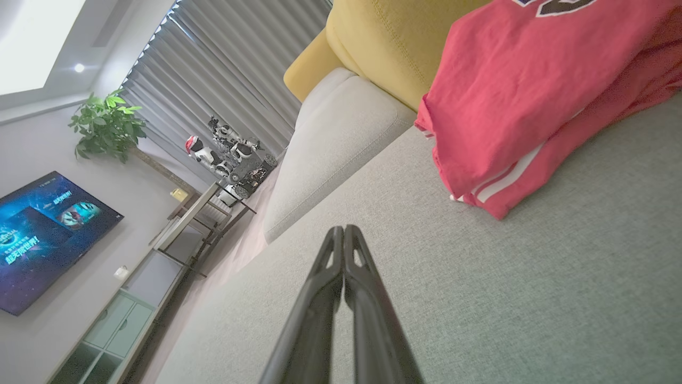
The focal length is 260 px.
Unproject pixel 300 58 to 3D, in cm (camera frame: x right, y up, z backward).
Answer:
(-41.6, 158.1, -266.7)

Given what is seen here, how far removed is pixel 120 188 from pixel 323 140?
3.086m

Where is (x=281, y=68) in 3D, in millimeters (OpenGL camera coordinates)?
(-780, 1895, -3399)

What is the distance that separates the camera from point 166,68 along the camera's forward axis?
3319 millimetres

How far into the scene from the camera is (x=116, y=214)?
257.8cm

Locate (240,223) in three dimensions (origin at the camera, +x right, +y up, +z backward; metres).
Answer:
(-1.053, -0.107, -2.739)

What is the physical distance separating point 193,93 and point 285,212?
3.651m

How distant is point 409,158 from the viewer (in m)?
0.359

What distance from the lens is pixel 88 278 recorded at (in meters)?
2.113

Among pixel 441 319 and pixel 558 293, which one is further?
pixel 441 319

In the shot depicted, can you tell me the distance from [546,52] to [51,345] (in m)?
2.788

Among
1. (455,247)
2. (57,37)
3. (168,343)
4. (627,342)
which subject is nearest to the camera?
(627,342)

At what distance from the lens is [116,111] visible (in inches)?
113.62

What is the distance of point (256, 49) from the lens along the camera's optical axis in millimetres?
3276

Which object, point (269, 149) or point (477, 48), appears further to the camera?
point (269, 149)

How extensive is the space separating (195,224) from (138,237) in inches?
21.29

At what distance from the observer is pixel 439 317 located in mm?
193

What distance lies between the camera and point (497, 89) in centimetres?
20.6

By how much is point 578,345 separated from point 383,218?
0.200m

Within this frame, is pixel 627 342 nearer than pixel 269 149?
Yes

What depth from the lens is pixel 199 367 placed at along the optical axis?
1.346 feet

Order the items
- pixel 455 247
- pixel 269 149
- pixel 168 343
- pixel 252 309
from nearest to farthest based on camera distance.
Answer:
pixel 455 247 < pixel 252 309 < pixel 168 343 < pixel 269 149

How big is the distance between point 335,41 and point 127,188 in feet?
9.205
